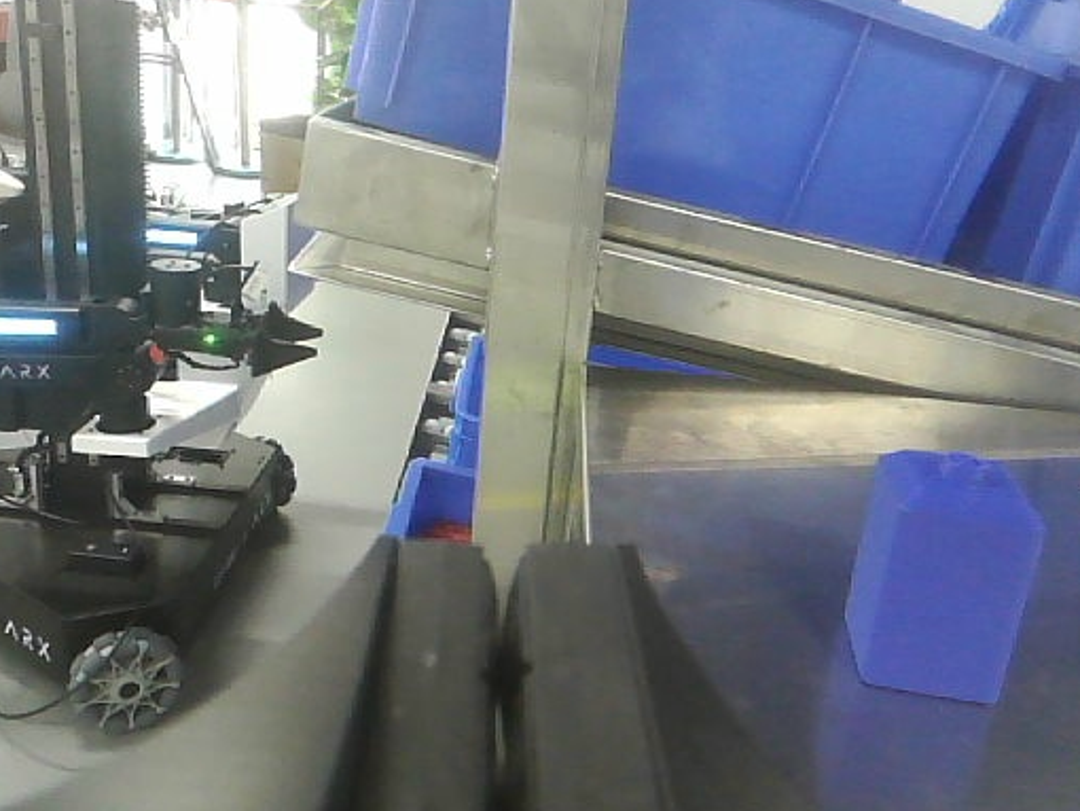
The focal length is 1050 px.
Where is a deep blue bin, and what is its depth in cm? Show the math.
Location: (951, 545)
Edge pixels: (917, 692), (971, 456)
Apparent size = √((971 - 917)² + (692 - 456)²) = 242 px
True size ≈ 8.1 cm
Depth = focal length × true size / apparent size = 1050 × 8.1 / 242 = 35.1 cm
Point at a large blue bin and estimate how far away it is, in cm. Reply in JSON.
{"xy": [790, 100], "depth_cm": 70.6}
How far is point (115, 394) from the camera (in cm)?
131.5
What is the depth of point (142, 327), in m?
1.306
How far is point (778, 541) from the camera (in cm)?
45.1
